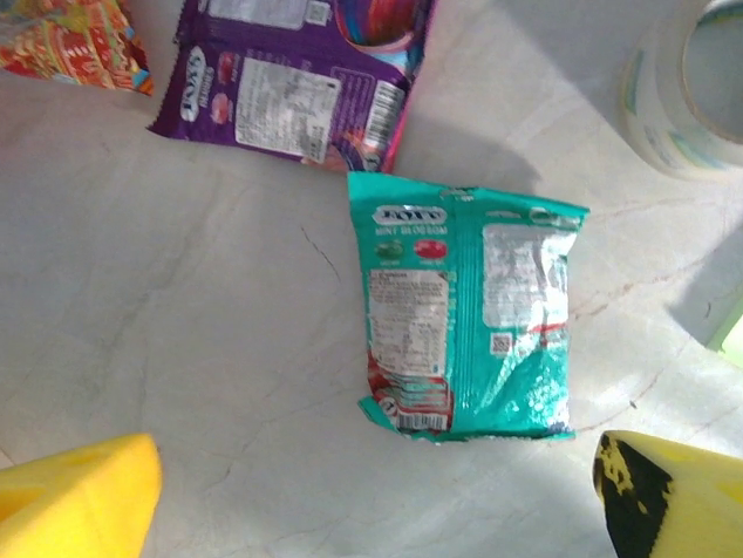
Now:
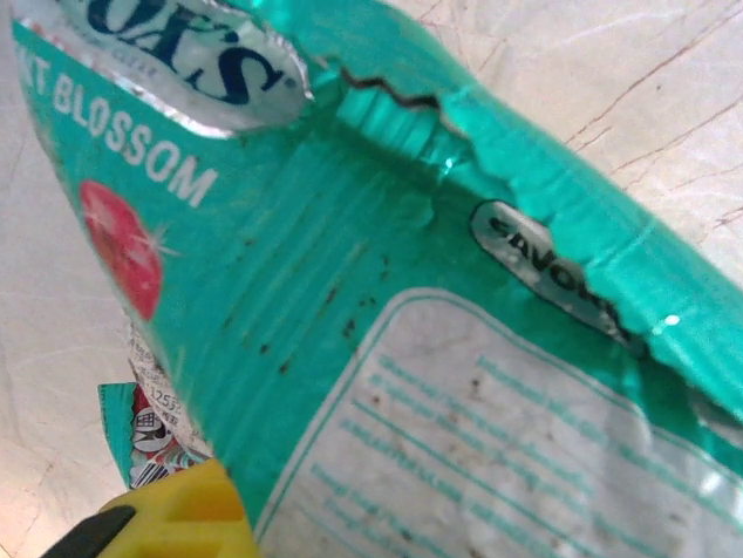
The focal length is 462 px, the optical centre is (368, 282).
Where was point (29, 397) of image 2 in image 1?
[157, 401]
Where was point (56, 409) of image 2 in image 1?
[176, 404]
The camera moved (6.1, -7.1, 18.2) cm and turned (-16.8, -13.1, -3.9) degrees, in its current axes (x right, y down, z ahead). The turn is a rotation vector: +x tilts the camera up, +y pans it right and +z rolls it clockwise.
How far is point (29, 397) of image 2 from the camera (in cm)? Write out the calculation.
Match in image 1: (157, 401)
Lens distortion: small
With the camera's turn undone = (157, 401) rotated by (16.8, 13.1, 3.9) degrees = (276, 249)
Parallax in x = 276 - 29 = 247 px
Pixels from centre = 276 - 368 = -92 px
Depth = (focal length × move right - pixels from centre × move ahead) / parallax = (462 × 6.1 - (-92) × 18.2) / 247 = (2818.2 - (-1674.4)) / 247 = 4492.6 / 247 = 18.2 cm
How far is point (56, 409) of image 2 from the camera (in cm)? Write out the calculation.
Match in image 1: (176, 404)
Lens distortion: small
With the camera's turn undone = (176, 404) rotated by (16.8, 13.1, 3.9) degrees = (292, 254)
Parallax in x = 292 - 56 = 236 px
Pixels from centre = 292 - 368 = -76 px
Depth = (focal length × move right - pixels from centre × move ahead) / parallax = (462 × 6.1 - (-76) × 18.2) / 236 = (2818.2 - (-1383.2)) / 236 = 4201.4 / 236 = 17.8 cm
